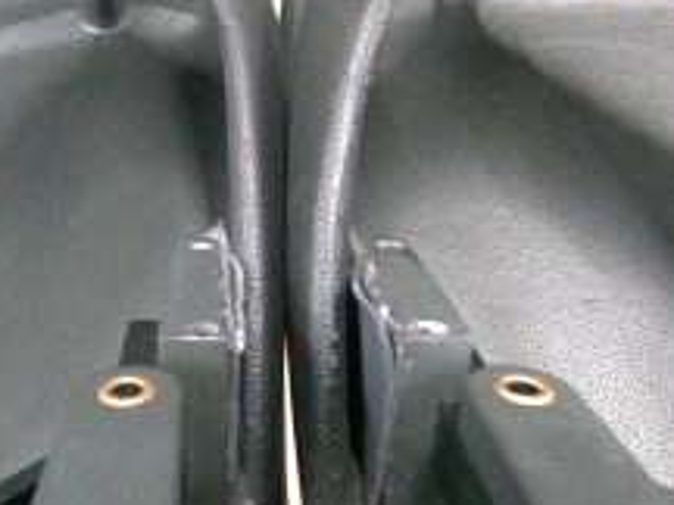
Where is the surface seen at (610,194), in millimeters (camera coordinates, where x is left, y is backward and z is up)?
(-57, -156, 12)

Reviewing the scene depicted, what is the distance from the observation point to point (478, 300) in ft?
0.425

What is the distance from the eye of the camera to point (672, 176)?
0.534ft

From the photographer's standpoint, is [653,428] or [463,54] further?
[463,54]

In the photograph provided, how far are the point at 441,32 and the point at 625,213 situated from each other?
0.064m

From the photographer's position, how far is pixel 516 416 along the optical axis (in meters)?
0.069

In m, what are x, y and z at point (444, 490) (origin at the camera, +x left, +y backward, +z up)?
(-0.012, -0.081, -0.027)

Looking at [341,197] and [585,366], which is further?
[585,366]

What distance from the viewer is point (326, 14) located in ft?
0.372

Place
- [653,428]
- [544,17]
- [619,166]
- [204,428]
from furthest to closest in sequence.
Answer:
[544,17]
[619,166]
[653,428]
[204,428]

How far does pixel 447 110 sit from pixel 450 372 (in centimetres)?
10.3

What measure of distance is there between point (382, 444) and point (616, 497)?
2.7 centimetres

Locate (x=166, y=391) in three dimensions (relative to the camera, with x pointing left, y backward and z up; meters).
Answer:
(0.017, -0.067, -0.014)

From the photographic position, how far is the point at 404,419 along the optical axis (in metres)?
0.078

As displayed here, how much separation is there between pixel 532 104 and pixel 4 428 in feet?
0.456

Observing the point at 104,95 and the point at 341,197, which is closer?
the point at 341,197

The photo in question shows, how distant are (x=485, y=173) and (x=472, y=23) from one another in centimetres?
4.8

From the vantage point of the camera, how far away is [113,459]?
5.8 centimetres

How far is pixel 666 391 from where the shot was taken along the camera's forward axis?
12.4 centimetres

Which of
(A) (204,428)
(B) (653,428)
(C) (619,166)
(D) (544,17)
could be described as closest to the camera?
(A) (204,428)

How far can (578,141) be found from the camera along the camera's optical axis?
6.58 inches

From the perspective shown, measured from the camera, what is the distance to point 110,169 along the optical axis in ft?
0.536

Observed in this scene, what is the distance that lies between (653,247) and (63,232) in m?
0.128
